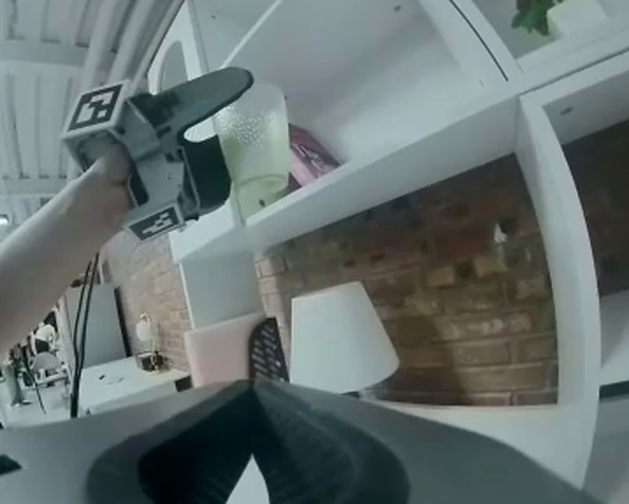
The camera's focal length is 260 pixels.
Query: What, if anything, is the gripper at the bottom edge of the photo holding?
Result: It doesn't appear to be holding anything.
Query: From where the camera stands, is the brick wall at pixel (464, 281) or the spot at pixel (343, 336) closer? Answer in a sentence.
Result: The spot at pixel (343, 336) is the nearer one.
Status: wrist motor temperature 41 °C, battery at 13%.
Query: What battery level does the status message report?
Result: The battery is reported at 13%.
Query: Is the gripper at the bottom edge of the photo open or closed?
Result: It looks closed or nearly closed, with its fingers coming together at the front.
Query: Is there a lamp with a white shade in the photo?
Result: Yes, there is.
